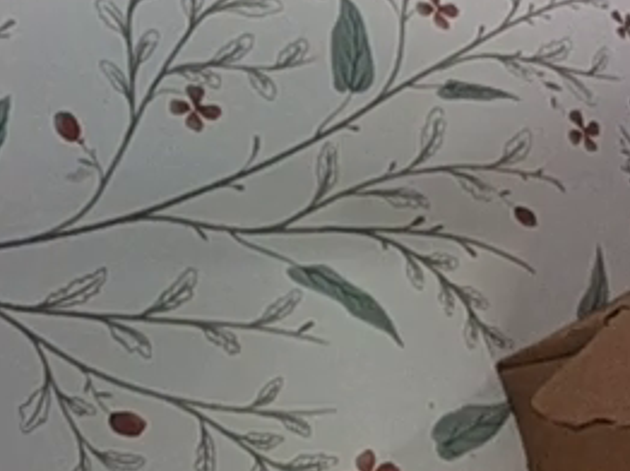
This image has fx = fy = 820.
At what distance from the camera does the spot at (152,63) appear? The spot at (152,63) sits about 203 millimetres away.
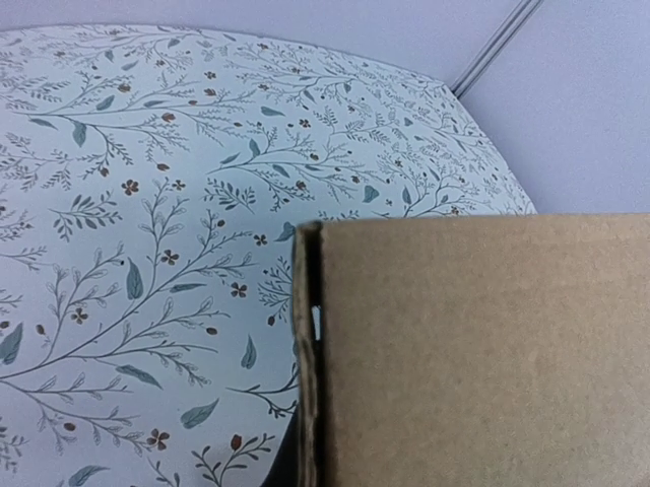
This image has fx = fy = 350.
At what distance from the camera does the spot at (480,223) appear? The spot at (480,223) sits about 65 millimetres away.
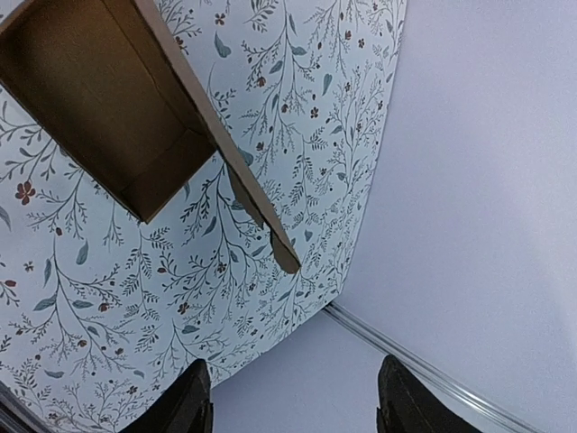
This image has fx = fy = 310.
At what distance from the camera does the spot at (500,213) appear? The spot at (500,213) sits about 468 millimetres away.
